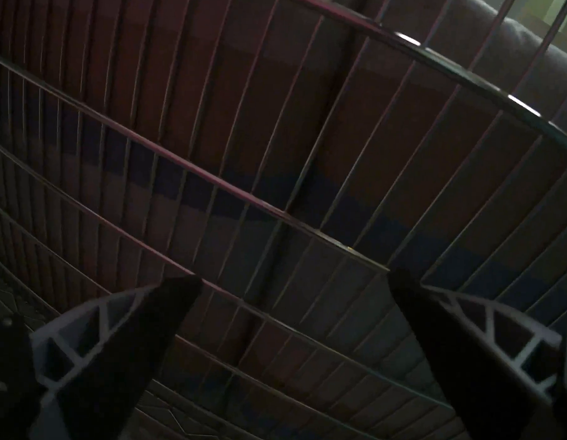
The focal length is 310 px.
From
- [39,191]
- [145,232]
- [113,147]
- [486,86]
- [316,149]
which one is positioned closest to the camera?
[486,86]

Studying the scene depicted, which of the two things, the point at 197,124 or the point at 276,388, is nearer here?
the point at 197,124

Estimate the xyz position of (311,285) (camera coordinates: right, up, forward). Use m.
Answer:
(0.016, -0.039, 0.180)

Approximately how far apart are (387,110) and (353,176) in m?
0.034

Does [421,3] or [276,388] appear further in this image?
[276,388]

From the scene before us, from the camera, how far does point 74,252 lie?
0.246 metres

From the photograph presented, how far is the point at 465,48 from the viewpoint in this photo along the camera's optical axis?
0.350 ft

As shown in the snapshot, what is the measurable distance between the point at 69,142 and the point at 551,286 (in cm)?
29.6

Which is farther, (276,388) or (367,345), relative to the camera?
(276,388)

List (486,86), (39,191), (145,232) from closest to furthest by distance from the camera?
(486,86)
(145,232)
(39,191)

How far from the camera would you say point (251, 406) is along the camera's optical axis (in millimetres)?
271

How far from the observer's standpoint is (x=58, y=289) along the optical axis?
287 millimetres

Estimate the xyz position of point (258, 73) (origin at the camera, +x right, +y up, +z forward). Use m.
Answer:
(-0.012, 0.066, 0.132)

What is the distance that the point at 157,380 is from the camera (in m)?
0.303

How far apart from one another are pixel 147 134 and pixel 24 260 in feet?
0.803

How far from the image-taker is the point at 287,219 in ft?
0.517

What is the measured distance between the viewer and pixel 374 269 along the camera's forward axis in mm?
155

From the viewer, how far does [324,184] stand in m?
0.149

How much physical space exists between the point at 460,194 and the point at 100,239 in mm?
240

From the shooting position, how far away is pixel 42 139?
7.70 inches

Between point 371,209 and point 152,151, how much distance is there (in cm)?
12.4

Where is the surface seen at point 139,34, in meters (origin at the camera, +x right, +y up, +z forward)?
(-0.073, 0.092, 0.138)

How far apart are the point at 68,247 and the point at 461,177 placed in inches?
11.40
